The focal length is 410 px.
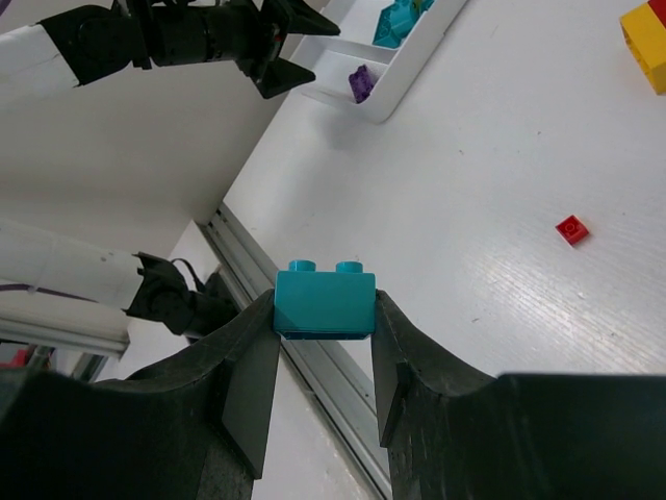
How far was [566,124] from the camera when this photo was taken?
352mm

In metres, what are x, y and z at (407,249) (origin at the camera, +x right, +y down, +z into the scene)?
(0.068, 0.002, 0.423)

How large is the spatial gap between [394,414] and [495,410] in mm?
45

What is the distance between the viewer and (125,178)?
72.4 cm

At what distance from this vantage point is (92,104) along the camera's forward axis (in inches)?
25.71

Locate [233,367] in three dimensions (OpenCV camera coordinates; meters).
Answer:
(-0.021, 0.024, 0.081)

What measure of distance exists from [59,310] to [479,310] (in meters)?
0.762

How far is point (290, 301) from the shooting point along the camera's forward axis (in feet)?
0.415

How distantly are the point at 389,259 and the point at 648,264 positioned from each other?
225 millimetres

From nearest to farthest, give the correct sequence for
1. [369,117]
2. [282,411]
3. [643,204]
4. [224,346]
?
[224,346] < [643,204] < [282,411] < [369,117]

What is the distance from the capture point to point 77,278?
44.7 cm

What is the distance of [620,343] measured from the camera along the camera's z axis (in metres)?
0.268

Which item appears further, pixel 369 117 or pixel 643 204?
pixel 369 117

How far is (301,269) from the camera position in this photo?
0.134 metres

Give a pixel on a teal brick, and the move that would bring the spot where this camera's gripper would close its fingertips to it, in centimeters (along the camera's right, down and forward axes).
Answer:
[325,302], offset (0.1, -0.2, -2.2)

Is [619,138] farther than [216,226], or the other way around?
[216,226]

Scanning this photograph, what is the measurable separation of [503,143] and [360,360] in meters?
0.255

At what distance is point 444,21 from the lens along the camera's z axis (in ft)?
1.617
